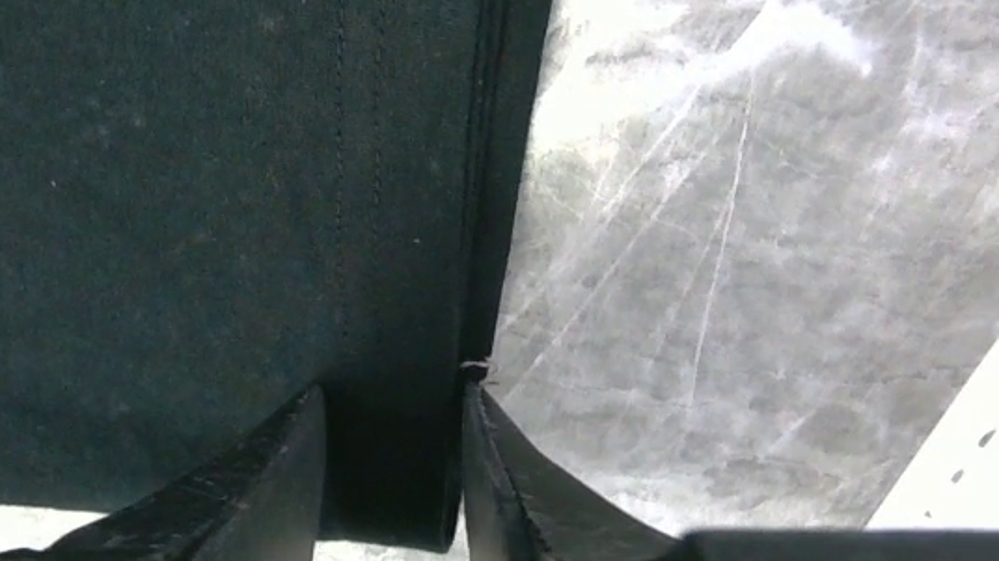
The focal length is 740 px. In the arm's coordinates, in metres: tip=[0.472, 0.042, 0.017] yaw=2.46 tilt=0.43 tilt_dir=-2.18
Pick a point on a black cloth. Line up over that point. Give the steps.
Black cloth: pixel (164, 163)
Going straight down, the gripper lands at: (391, 403)
Error right in the image ~ -0.039 m
Error up in the image ~ 0.050 m
Image right, in the arm's axes = (cos(yaw), sin(yaw)) = (cos(2.46), sin(2.46)) = (-0.777, 0.630)
Image up, in the arm's axes = (-sin(yaw), cos(yaw)) = (-0.630, -0.777)
Move = error right * image right + error up * image up = -0.039 * (-0.777, 0.630) + 0.050 * (-0.630, -0.777) = (-0.001, -0.063) m
Goal = tip + move = (0.472, 0.042) + (-0.001, -0.063) = (0.471, -0.021) m
Distance to move = sqrt((-0.001)**2 + (-0.063)**2) = 0.063 m
Lined up already (within 0.02 m)? 0.063 >= 0.02, so no
